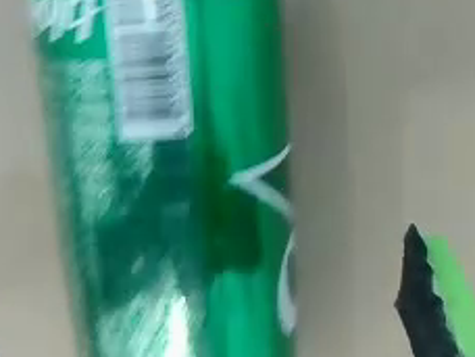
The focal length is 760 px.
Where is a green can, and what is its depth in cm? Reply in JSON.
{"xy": [155, 5], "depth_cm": 13.2}
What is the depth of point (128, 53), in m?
0.135
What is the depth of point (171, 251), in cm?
14.1
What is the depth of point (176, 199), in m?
0.139
